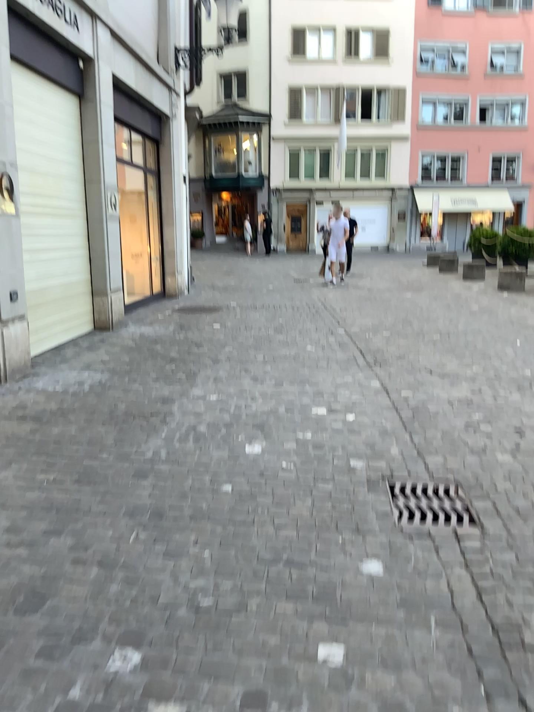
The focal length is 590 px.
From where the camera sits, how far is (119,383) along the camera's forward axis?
4832 mm

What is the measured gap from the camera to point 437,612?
6.77 feet

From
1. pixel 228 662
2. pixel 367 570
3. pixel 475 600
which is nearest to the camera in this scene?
pixel 228 662

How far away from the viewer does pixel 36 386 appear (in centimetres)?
473

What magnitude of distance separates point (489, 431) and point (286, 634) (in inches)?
97.7

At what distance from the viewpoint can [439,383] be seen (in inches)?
196

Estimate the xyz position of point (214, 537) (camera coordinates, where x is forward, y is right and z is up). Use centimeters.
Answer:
(255, -22, -81)

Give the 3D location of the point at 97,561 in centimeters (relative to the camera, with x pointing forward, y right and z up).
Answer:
(233, -66, -84)

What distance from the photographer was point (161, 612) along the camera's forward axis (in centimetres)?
202

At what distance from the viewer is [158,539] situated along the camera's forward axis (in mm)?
2506

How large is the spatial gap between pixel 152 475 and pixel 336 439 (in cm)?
124

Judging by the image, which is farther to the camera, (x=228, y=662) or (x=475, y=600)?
(x=475, y=600)

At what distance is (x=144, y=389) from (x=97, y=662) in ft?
9.96

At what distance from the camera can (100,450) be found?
346cm

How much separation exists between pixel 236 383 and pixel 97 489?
6.79 ft

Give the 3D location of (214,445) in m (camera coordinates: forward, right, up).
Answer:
(3.63, -0.32, -0.59)

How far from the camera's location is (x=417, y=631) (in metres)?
1.96

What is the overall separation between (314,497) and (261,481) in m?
0.32

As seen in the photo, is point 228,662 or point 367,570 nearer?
point 228,662

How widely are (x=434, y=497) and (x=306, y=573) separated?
3.27ft

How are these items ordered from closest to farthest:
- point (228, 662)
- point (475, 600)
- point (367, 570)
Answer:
point (228, 662) → point (475, 600) → point (367, 570)

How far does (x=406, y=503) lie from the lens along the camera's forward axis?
293cm
